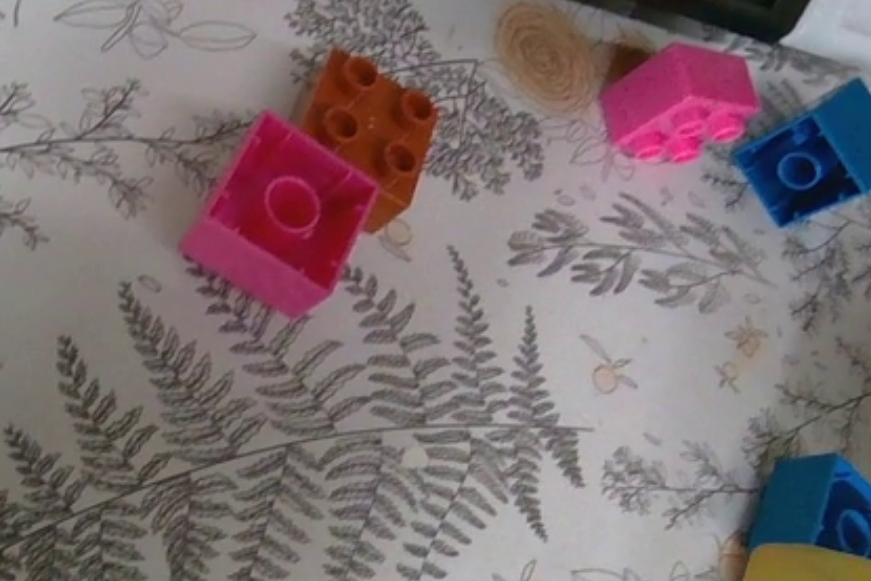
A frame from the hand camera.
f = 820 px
* **the pink brick at column 278, row 227 span across (centimetres):** 3.1
* **direct distance the magenta brick at column 689, row 97–the blue brick at column 827, row 158 (centimetres):** 7.1
* **distance between the pink brick at column 278, row 227 and the orange-brown lego at column 376, row 122 (centimetres):** 4.2
* **camera range to the orange-brown lego at column 376, row 122 (centimetres):** 19.7
